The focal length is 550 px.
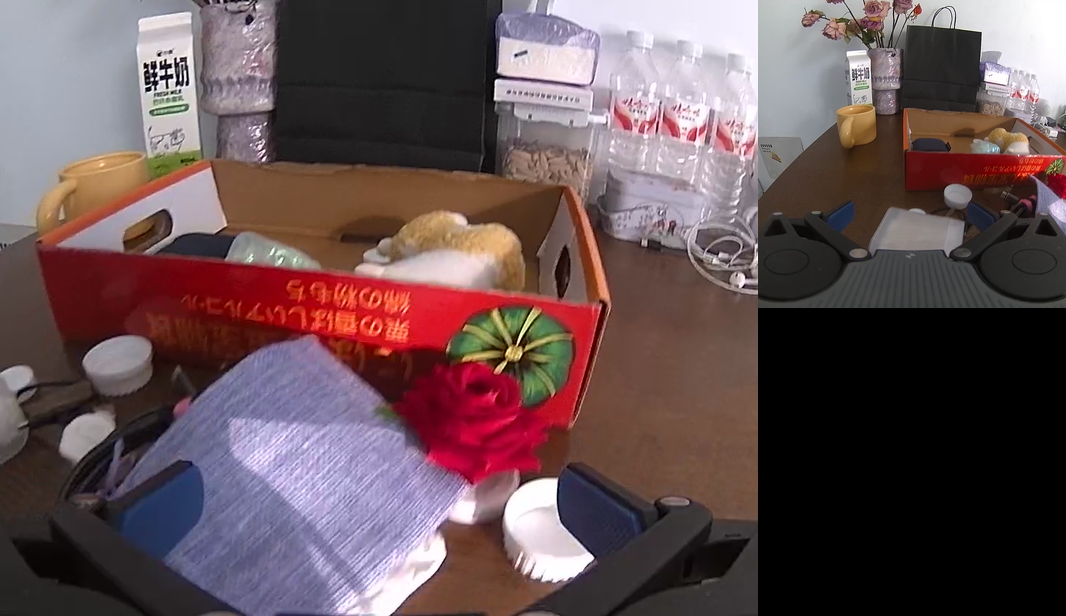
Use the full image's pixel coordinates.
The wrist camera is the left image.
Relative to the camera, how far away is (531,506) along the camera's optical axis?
194 mm

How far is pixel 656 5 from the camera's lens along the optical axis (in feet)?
1.693

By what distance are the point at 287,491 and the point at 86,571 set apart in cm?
11.4

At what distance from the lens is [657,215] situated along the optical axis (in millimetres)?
504

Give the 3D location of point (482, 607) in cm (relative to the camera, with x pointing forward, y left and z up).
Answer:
(16.9, -3.7, -10.5)

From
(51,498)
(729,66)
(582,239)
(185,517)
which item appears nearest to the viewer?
(185,517)

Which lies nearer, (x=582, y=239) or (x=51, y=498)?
(x=51, y=498)

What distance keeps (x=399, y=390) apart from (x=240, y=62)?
1.695 ft

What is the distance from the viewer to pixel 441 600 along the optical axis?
17.2 cm

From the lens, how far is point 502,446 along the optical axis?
0.667 ft

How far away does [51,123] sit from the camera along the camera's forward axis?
0.908 meters

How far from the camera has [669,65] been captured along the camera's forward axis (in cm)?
52.6

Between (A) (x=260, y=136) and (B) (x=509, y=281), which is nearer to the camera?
(B) (x=509, y=281)

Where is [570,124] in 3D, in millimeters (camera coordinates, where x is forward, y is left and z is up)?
(504, -191, 186)

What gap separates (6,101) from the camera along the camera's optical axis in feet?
3.044

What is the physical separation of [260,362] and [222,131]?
55.0 cm

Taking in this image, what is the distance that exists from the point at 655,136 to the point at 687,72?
0.093 meters

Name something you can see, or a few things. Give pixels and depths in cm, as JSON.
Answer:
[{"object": "red cardboard box", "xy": [250, 309], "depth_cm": 26.8}, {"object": "red fabric flower", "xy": [475, 418], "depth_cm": 20.2}, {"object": "yellow-white plush toy", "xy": [454, 248], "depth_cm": 32.6}, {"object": "purple-grey cloth", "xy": [301, 469], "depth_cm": 18.4}]
